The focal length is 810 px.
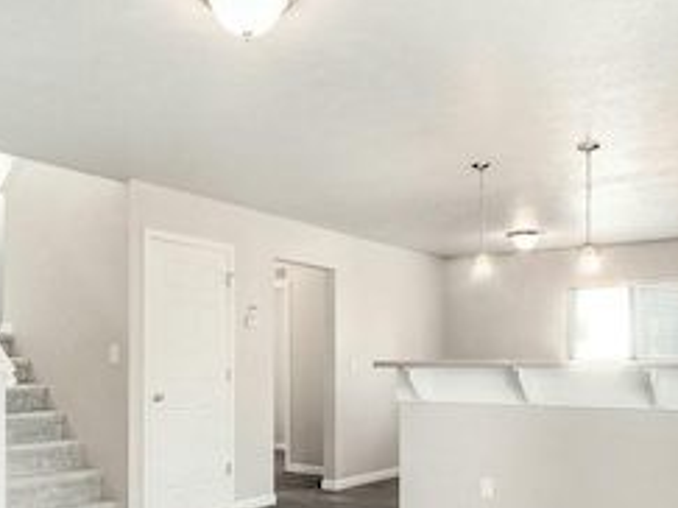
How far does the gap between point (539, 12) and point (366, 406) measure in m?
5.44

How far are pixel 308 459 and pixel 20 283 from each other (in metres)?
3.62

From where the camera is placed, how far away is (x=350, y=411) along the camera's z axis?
7713 millimetres

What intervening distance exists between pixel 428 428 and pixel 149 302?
2065mm

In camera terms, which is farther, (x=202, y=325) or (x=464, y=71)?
(x=202, y=325)

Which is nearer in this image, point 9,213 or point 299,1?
point 299,1

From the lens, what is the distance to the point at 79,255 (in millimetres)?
5847

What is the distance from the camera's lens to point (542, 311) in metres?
8.88

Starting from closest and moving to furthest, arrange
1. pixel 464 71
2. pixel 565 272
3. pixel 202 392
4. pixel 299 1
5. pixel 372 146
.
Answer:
pixel 299 1 → pixel 464 71 → pixel 372 146 → pixel 202 392 → pixel 565 272

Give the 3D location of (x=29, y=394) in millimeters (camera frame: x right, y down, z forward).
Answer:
(-2343, 1075, 5906)

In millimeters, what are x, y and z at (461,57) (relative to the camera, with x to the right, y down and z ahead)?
(497, -784, 3523)

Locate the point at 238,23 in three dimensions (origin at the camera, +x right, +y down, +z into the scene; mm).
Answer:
(-341, -744, 2816)

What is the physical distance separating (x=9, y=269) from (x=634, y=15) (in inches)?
207

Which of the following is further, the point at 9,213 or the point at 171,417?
the point at 9,213

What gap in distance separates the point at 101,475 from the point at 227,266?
72.0 inches

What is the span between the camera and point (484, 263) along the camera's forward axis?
535cm

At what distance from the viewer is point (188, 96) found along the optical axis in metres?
3.93

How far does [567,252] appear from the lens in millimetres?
8835

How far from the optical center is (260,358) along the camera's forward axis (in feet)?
21.3

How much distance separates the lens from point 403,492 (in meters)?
5.30

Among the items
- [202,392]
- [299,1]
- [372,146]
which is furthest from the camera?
[202,392]

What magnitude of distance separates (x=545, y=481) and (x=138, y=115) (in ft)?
10.2

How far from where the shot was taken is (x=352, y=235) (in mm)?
7843
